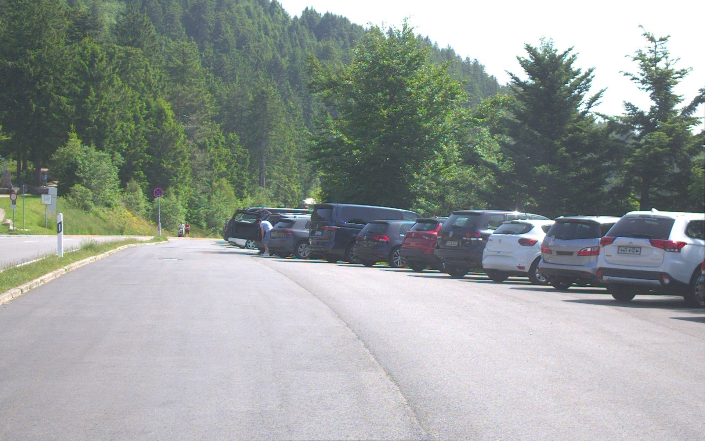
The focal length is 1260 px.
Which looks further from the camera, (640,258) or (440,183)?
(440,183)

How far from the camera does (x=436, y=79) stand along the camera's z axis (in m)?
49.4

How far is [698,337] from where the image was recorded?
15.7 m

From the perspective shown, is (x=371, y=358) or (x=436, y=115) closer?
(x=371, y=358)

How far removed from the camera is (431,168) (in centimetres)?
4943

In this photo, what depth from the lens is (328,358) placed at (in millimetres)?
12349

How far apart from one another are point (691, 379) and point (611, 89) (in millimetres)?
32654

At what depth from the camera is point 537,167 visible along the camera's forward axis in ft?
138

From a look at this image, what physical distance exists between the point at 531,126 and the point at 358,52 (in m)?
11.8

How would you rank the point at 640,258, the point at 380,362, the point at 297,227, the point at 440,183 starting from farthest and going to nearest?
the point at 440,183 → the point at 297,227 → the point at 640,258 → the point at 380,362

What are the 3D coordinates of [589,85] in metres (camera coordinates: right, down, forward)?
(8.07, -4.37, 42.37)

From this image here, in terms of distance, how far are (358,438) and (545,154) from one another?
34.9 m

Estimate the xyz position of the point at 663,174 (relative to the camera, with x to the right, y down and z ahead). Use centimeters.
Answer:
(1024, -134, 4114)

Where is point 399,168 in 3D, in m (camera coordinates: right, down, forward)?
(1.96, -1.86, 49.87)

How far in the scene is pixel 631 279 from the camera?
72.5ft

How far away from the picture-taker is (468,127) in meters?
52.7

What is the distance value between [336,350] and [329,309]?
517 cm

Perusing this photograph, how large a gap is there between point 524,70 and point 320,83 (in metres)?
18.3

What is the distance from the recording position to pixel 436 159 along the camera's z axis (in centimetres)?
5056

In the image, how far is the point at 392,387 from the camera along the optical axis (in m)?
10.4

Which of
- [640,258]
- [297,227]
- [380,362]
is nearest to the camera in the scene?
[380,362]

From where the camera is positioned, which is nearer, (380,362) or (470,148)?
(380,362)

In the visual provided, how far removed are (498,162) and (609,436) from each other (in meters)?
34.7
